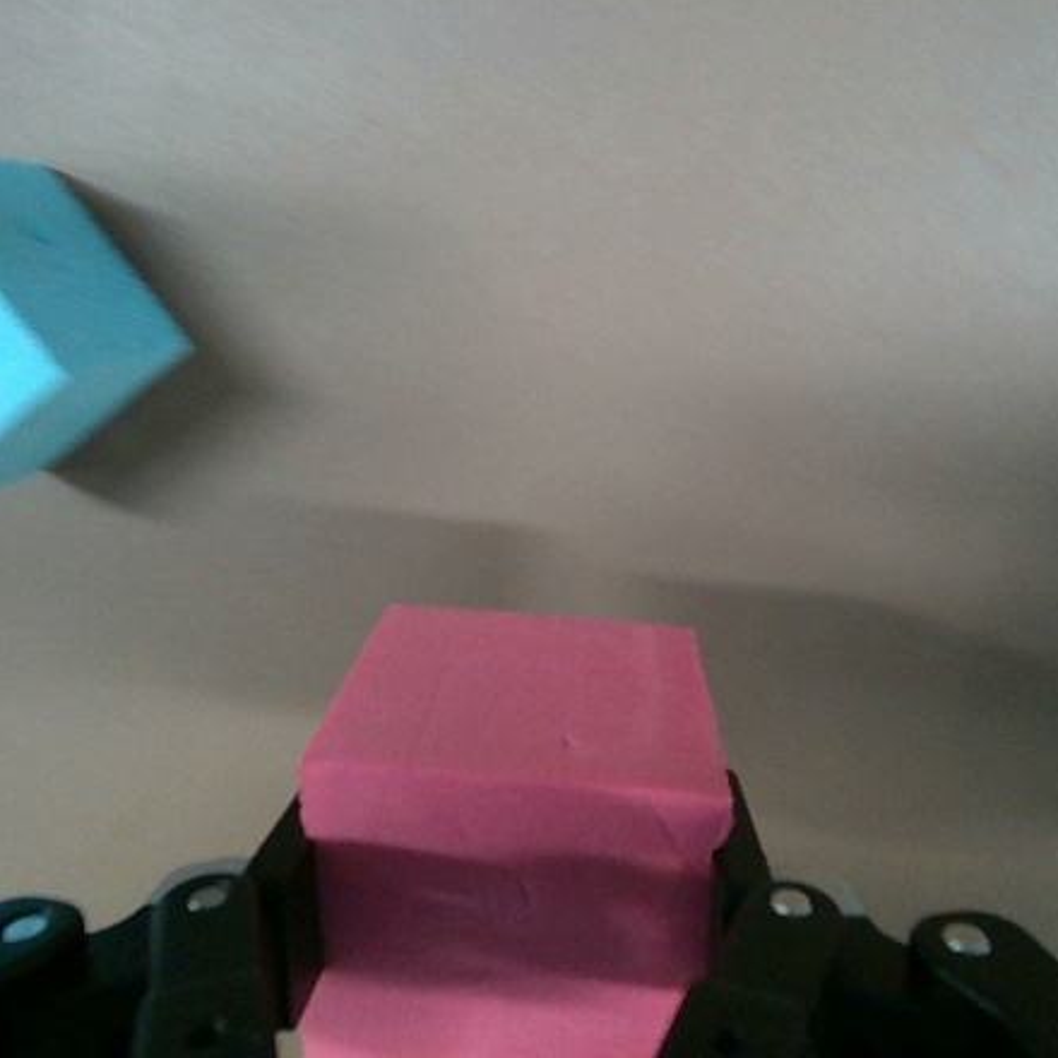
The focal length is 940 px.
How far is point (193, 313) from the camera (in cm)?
24.7
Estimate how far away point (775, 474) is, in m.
0.25
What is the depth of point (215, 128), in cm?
23.4
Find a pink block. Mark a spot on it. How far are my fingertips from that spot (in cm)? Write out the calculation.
Where the fingertips would meet: pixel (523, 843), depth ≈ 16.4 cm
Pink block: pixel (518, 787), depth ≈ 12.5 cm
Ahead = object depth − fingertip depth = 12.5 − 16.4 = -3.9 cm
Right of the fingertips ≈ 0.2 cm
Down from the fingertips ≈ -2.2 cm
Distance = √(ahead² + right² + down²) = √((-3.9)² + 0.2² + (-2.2)²) = 4.5 cm
